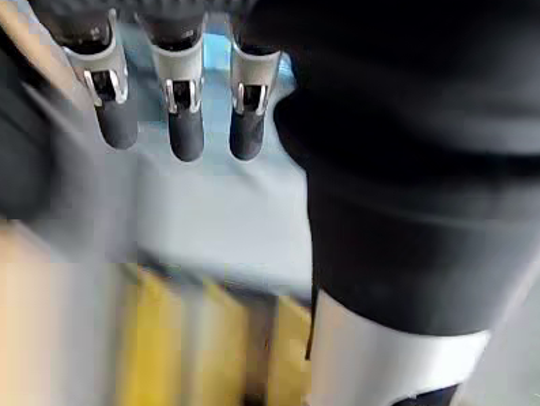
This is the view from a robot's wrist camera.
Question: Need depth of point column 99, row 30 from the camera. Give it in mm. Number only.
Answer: 121

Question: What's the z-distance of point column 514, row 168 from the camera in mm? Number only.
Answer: 58

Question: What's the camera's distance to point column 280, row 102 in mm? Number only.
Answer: 72

